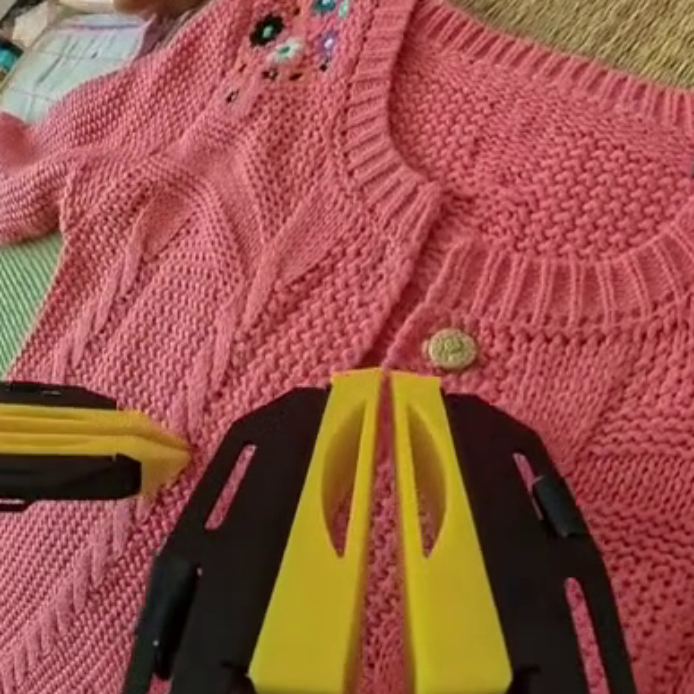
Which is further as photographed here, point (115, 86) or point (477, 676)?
point (115, 86)

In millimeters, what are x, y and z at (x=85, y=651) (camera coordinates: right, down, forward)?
(-152, 168, 230)

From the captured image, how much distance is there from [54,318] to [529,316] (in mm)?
293

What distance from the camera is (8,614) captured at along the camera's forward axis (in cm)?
26.5

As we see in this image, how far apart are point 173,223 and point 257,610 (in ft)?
0.839

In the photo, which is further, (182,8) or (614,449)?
(182,8)

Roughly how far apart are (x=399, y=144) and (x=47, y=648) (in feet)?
1.138

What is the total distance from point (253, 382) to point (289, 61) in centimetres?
19.3

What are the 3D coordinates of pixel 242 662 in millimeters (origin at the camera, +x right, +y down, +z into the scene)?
(-15, 42, 58)

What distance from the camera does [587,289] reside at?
6.69 inches

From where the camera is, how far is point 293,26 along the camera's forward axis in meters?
0.284

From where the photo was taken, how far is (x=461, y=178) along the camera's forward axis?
0.210m

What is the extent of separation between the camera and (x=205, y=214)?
266 mm

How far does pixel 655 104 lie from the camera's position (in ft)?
0.604

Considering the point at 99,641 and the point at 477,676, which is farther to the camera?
the point at 99,641

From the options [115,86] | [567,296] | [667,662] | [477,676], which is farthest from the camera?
[115,86]

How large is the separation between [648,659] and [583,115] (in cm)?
21.6

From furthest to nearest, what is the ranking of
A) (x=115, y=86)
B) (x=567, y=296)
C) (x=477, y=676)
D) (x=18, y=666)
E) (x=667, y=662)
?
(x=115, y=86) > (x=18, y=666) > (x=567, y=296) > (x=667, y=662) > (x=477, y=676)

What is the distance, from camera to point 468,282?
0.615 ft

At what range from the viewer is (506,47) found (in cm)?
22.6

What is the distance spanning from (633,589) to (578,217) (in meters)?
0.139

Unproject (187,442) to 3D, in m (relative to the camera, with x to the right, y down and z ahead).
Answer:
(-0.073, 0.042, 0.220)

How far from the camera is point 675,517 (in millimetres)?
137
